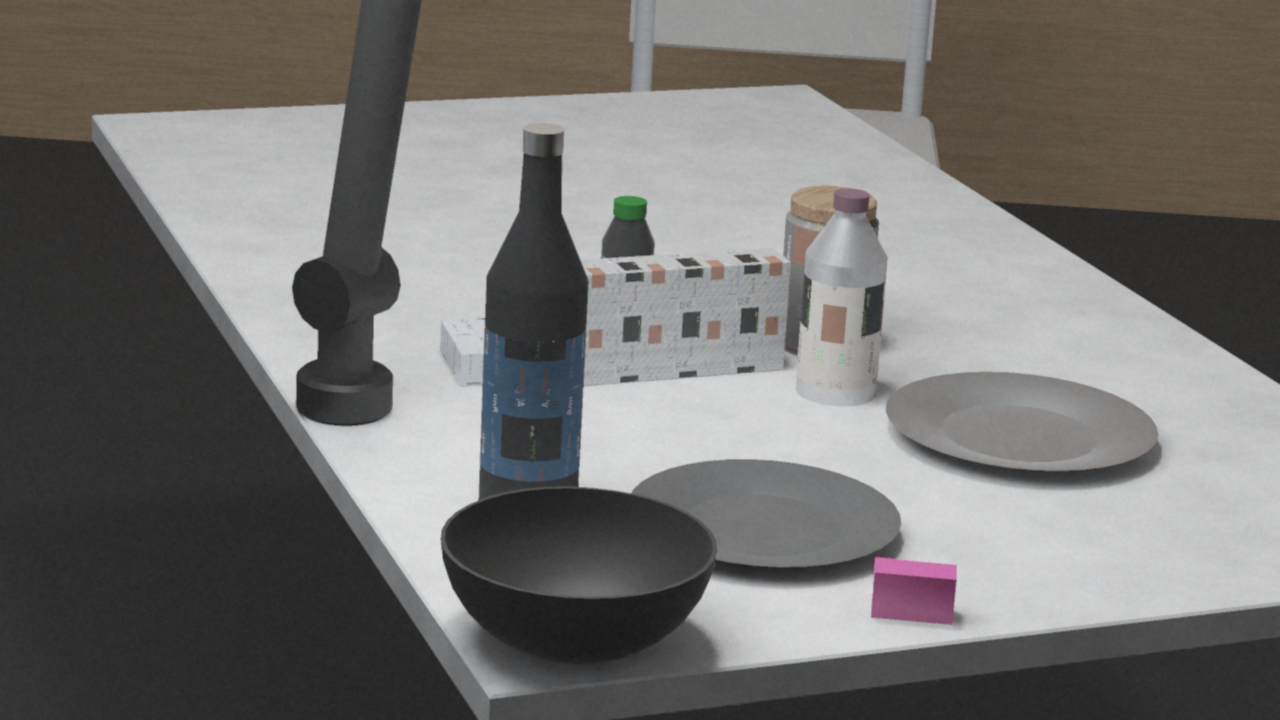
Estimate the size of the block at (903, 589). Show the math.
Physical size: about 5.8 cm
Edges: (873, 587), (955, 594)
Size in pixels = sqrt((955 - 873)^2 + (594 - 587)^2) = 82 px
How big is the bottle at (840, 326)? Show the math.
Physical size: about 18.5 cm
Edges: (834, 405), (852, 189)
Size in pixels = sqrt((852 - 834)^2 + (405 - 189)^2) = 217 px
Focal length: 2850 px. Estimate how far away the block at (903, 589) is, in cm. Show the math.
Distance from the camera = focal length * physical size / size in pixels = 2850 * 5.8 / 82 = 201.6 cm
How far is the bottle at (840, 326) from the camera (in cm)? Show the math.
Distance from the camera = focal length * physical size / size in pixels = 2850 * 18.5 / 217 = 243.0 cm
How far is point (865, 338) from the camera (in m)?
2.401
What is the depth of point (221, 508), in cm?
372.1
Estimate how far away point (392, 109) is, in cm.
222.7
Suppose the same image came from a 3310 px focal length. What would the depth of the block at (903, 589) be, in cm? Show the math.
Distance from the camera = focal length * physical size / size in pixels = 3310 * 5.8 / 82 = 234.1 cm
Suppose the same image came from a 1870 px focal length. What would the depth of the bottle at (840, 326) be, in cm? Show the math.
Distance from the camera = focal length * physical size / size in pixels = 1870 * 18.5 / 217 = 159.4 cm
